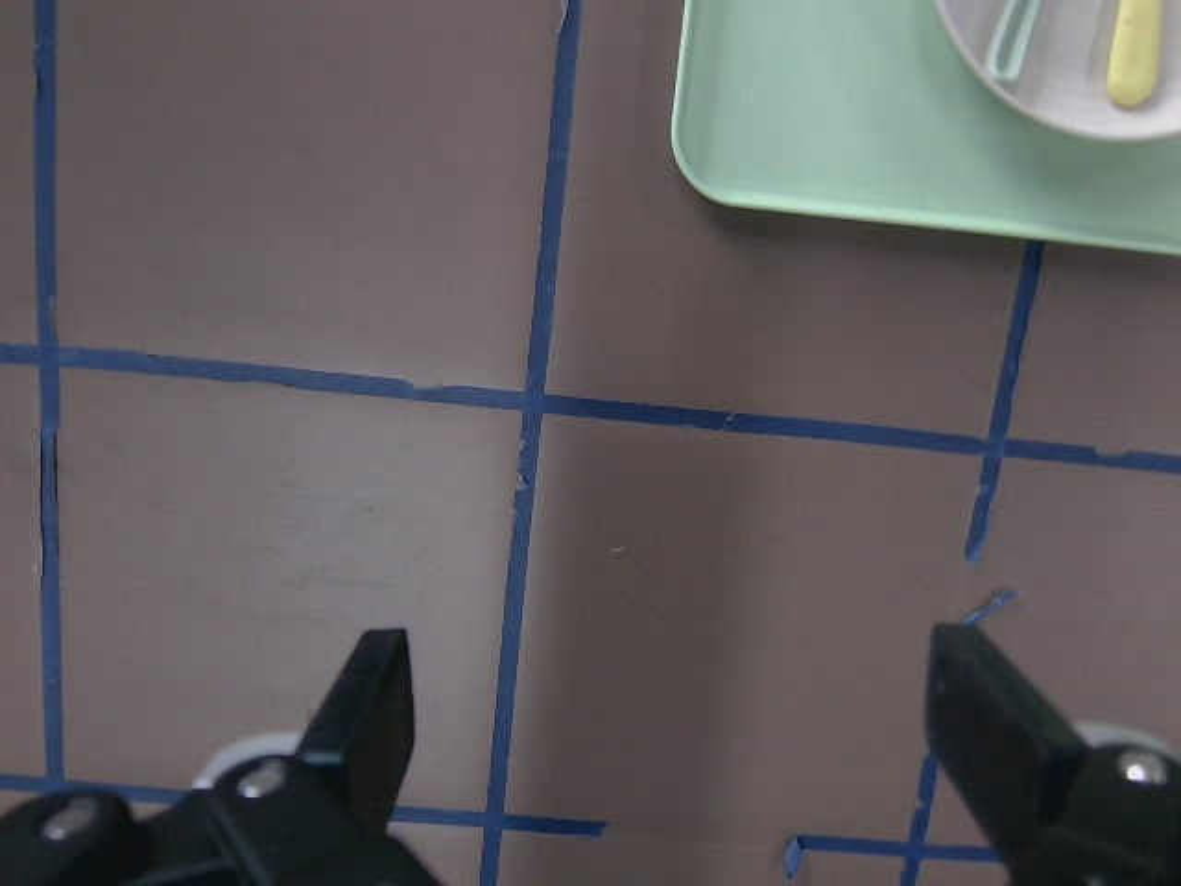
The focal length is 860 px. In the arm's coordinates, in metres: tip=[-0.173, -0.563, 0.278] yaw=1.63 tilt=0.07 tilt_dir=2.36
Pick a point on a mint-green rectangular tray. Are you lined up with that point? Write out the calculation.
Mint-green rectangular tray: pixel (842, 109)
Spot straight below the gripper: (610, 429)
Gap right in the image ≈ 0.113 m
Gap up in the image ≈ 0.155 m
Image right, in the arm's axes = (cos(yaw), sin(yaw)) = (cos(1.63), sin(1.63)) = (-0.059, 0.998)
Image up, in the arm's axes = (-sin(yaw), cos(yaw)) = (-0.998, -0.059)
Move = gap right · image right + gap up · image up = 0.113 · (-0.059, 0.998) + 0.155 · (-0.998, -0.059) = (-0.161, 0.104) m
Target = tip + move = (-0.173, -0.563) + (-0.161, 0.104) = (-0.334, -0.459) m
Distance to move = √((-0.161)² + 0.104²) = 0.192 m
Lined up (within 0.02 m)? 0.192 ≥ 0.02, so no
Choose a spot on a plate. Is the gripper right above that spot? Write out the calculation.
Plate: pixel (1039, 54)
Spot straight below the gripper: (610, 429)
Gap right in the image ≈ 0.207 m
Gap up in the image ≈ 0.178 m
Image right, in the arm's axes = (cos(yaw), sin(yaw)) = (cos(1.63), sin(1.63)) = (-0.059, 0.998)
Image up, in the arm's axes = (-sin(yaw), cos(yaw)) = (-0.998, -0.059)
Move = gap right · image right + gap up · image up = 0.207 · (-0.059, 0.998) + 0.178 · (-0.998, -0.059) = (-0.190, 0.196) m
Target = tip + move = (-0.173, -0.563) + (-0.190, 0.196) = (-0.363, -0.367) m
Distance to move = √((-0.190)² + 0.196²) = 0.273 m
Lined up (within 0.02 m)? 0.273 ≥ 0.02, so no
